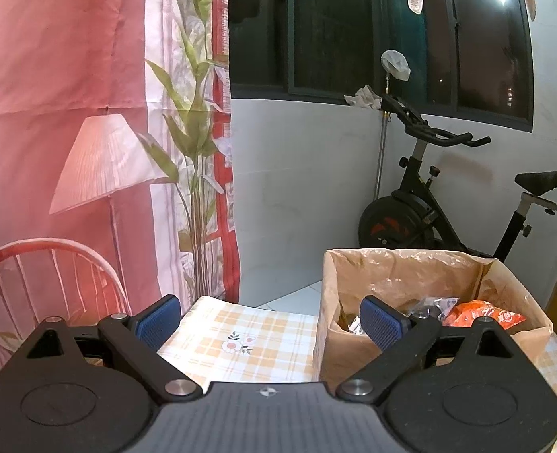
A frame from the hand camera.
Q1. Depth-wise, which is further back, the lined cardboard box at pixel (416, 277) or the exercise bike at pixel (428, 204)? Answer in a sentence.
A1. It would be the exercise bike.

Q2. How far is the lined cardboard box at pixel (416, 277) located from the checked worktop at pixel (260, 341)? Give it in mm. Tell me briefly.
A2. Around 317mm.

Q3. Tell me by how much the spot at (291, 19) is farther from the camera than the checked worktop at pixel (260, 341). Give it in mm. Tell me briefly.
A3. Just about 698mm.

